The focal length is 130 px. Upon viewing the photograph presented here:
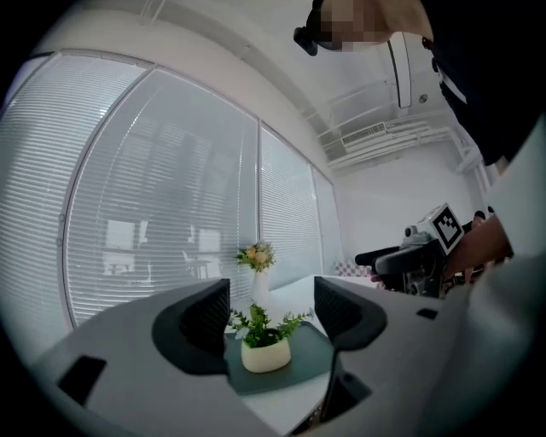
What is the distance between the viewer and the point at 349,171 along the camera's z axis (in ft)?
8.977

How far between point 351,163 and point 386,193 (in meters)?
0.990

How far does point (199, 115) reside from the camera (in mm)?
674

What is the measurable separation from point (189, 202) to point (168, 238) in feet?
0.699

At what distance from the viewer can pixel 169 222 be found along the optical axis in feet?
1.680

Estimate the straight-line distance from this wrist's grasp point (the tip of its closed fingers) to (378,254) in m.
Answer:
0.247

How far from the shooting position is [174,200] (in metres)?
0.544

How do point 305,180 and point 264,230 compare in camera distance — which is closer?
point 264,230

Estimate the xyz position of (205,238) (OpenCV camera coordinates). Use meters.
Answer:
(-0.371, 0.117, 0.639)

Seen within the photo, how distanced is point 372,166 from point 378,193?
2.198 ft

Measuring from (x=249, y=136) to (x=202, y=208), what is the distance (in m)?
0.790

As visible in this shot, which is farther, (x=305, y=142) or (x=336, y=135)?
(x=336, y=135)

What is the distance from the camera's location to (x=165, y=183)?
1.695ft

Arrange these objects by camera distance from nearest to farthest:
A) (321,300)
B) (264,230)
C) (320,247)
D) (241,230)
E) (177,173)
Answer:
(321,300)
(177,173)
(241,230)
(264,230)
(320,247)

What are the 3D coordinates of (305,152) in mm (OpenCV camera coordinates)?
(507, -1019, 1849)

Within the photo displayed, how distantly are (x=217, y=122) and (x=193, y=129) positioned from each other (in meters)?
0.223

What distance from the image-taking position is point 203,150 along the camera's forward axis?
691 millimetres

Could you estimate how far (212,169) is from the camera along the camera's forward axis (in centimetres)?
72.5

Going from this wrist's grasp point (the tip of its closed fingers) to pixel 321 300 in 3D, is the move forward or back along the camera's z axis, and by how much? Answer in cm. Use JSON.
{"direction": "back", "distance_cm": 3.4}

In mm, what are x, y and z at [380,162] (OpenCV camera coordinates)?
(2427, -1233, 2252)

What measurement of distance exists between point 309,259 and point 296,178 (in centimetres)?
94.7

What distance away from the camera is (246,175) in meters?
0.925

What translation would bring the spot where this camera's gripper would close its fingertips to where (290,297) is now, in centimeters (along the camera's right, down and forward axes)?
(9.5, 43.9, 59.1)

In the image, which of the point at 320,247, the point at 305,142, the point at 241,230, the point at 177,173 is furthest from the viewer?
the point at 305,142

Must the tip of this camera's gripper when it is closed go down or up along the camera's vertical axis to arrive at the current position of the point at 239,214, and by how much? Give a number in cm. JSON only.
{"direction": "up", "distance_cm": 6.9}

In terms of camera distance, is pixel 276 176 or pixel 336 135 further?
pixel 336 135

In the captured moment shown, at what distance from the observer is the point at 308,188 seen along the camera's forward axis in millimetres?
1677
